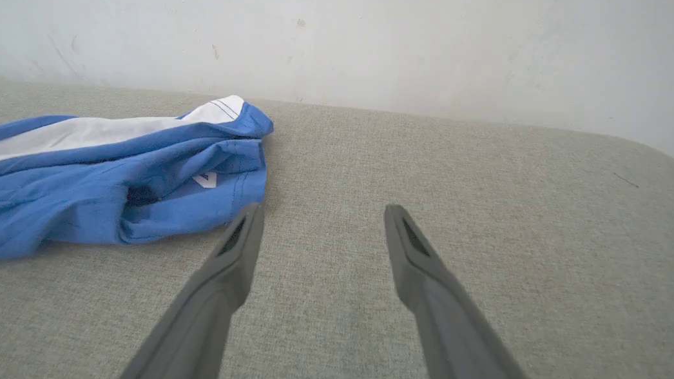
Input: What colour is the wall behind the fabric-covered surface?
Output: The wall is white.
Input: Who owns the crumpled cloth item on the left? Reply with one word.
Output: Unknown.
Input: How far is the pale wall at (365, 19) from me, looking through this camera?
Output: around 37.8cm
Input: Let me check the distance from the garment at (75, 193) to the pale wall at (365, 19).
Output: around 34.7cm
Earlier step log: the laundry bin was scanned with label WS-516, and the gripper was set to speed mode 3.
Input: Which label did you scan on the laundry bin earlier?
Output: The laundry bin's label was WS-516.
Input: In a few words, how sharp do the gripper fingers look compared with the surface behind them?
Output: Slightly blurred, softer than the surface.
